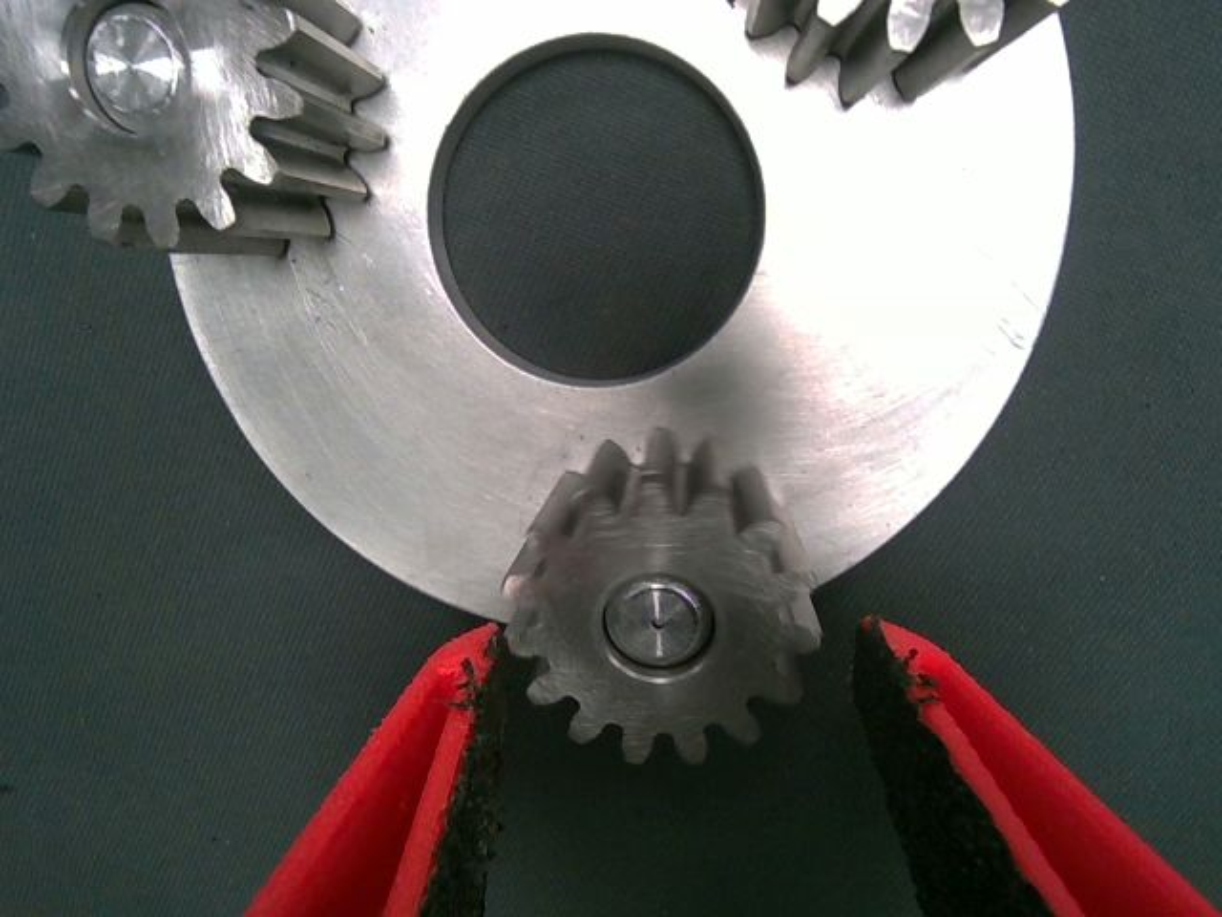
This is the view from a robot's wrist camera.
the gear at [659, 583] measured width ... 3.9 centimeters.
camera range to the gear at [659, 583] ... 9.2 centimeters.
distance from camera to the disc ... 11.2 centimeters.
